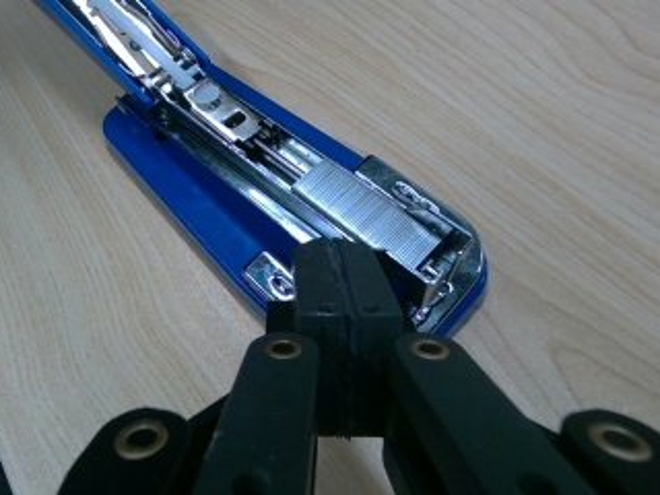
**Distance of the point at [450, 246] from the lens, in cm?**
It's 11.6 centimetres away.

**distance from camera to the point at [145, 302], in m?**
Close to 0.131 metres.

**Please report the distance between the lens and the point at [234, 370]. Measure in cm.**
Depth: 12.1 centimetres.

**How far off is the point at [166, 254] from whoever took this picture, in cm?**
The point at [166, 254] sits about 13.8 centimetres away.

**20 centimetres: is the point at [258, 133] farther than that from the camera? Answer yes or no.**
No

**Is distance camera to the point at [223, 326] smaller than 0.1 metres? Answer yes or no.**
No

